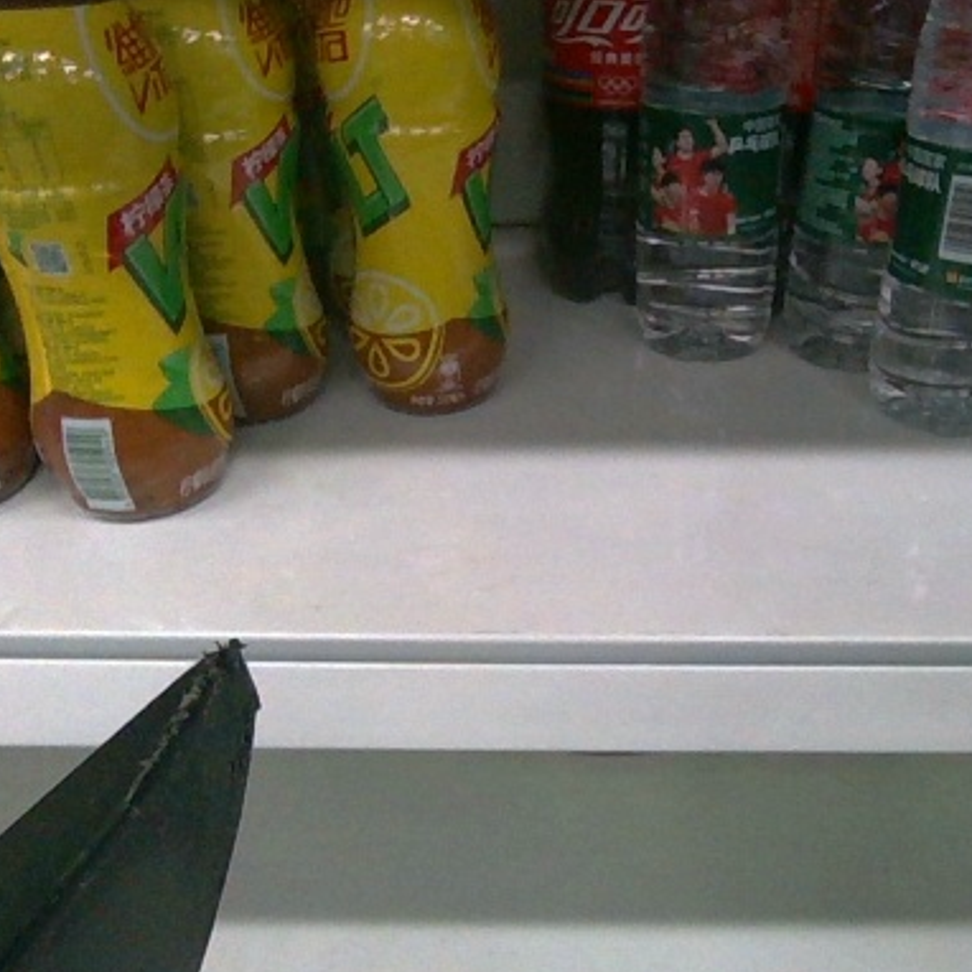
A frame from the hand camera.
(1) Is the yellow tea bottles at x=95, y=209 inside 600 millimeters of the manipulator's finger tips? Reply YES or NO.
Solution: YES
